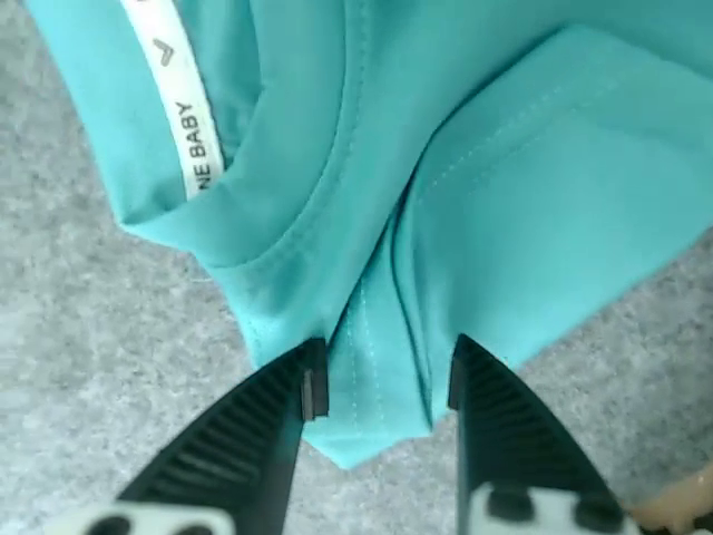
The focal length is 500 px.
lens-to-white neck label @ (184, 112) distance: 11.4 cm
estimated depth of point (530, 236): 12.9 cm
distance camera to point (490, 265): 13.2 cm
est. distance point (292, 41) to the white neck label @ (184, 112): 2.9 cm
